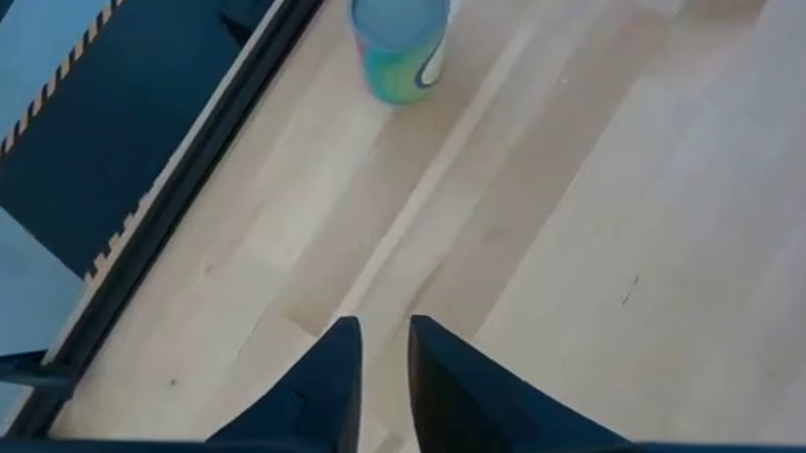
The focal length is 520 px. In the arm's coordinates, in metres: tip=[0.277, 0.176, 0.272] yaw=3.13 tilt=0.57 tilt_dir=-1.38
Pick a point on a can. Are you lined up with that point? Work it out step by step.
Can: at (399, 3)
Going straight down, the gripper lands at: (395, 350)
Gap right in the image ~ 0.009 m
Gap up in the image ~ 0.216 m
Image right, in the arm's axes = (cos(yaw), sin(yaw)) = (cos(3.13), sin(3.13)) = (-1.000, 0.012)
Image up, in the arm's axes = (-sin(yaw), cos(yaw)) = (-0.012, -1.000)
Move = gap right * image right + gap up * image up = 0.009 * (-1.000, 0.012) + 0.216 * (-0.012, -1.000) = (-0.012, -0.216) m
New position = tip + move = (0.277, 0.176) + (-0.012, -0.216) = (0.265, -0.040) m
Distance to move = sqrt((-0.012)**2 + (-0.216)**2) = 0.216 m
Lined up (within 0.02 m)? 0.216 >= 0.02, so no
